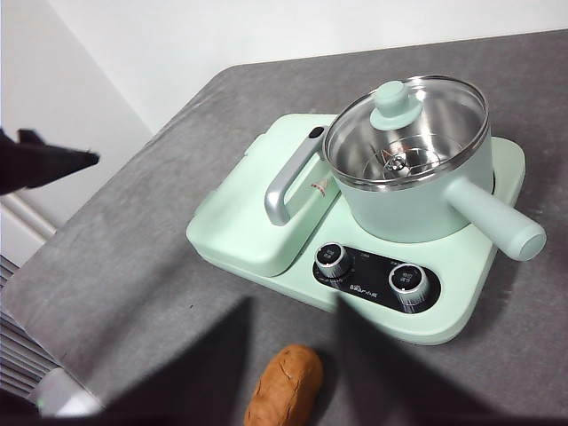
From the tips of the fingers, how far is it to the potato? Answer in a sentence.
The potato sits 10.9 inches from the gripper's fingertips.
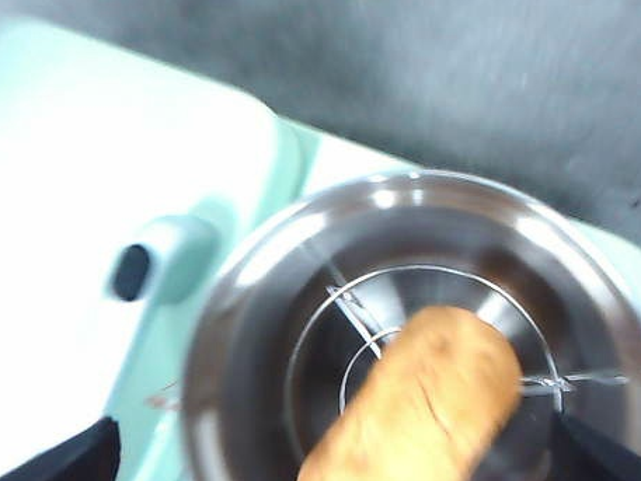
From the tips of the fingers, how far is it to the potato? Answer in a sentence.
The potato sits 3.2 inches from the gripper's fingertips.
